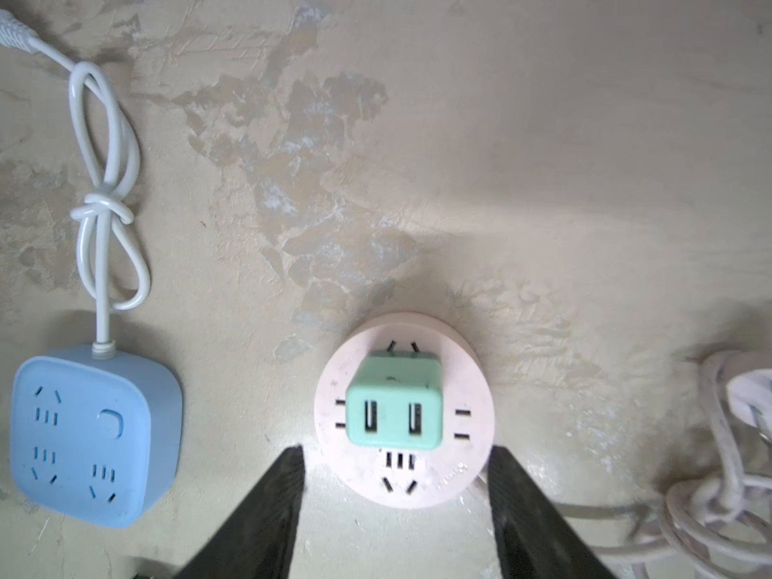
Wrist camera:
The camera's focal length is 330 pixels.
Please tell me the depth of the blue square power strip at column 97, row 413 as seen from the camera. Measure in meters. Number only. 0.200
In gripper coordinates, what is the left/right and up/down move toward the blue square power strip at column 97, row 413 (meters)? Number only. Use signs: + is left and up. 0.185, -0.066
